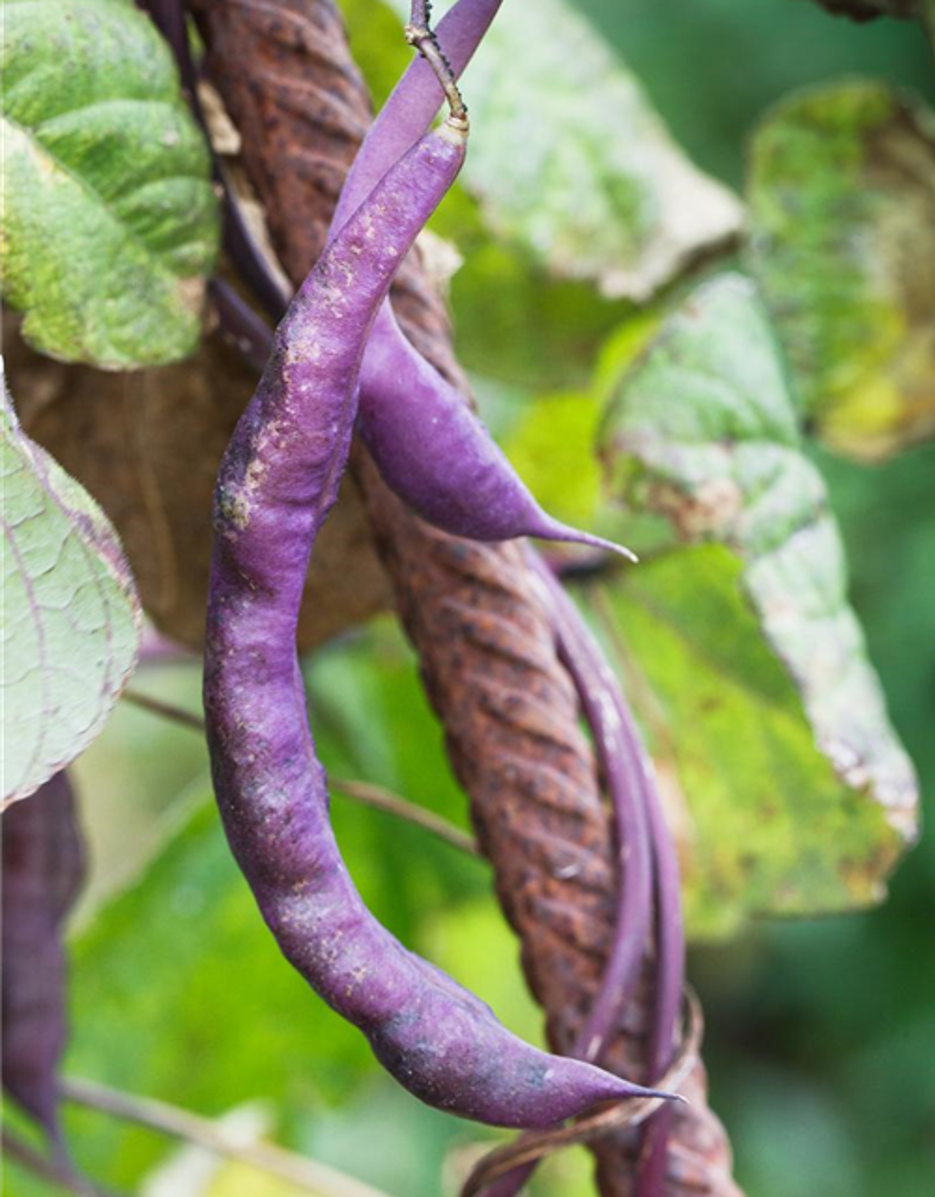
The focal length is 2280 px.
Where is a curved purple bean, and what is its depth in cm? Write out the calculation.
Position in the image: (272, 692)
Endpoints: (331, 244), (421, 1096)
Size in pixels = √((421 − 331)² + (1096 − 244)²) = 857 px
Physical size ≈ 8.5 cm
Depth = focal length × physical size ÷ size in pixels = 2280 × 8.5 ÷ 857 = 22.6 cm
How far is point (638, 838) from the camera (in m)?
0.28
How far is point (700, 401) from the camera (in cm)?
33.6
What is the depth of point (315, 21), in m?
0.27
